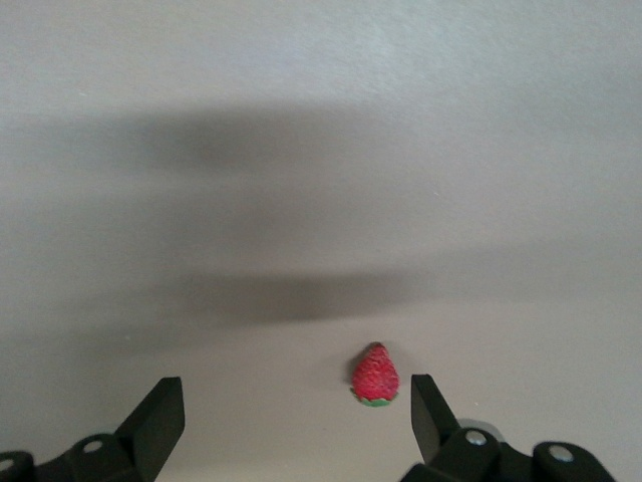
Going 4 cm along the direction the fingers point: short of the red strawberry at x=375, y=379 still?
Yes
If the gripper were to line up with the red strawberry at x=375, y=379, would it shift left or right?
right
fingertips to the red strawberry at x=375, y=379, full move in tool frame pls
Right 4.4 cm, down 3.4 cm and forward 7.4 cm
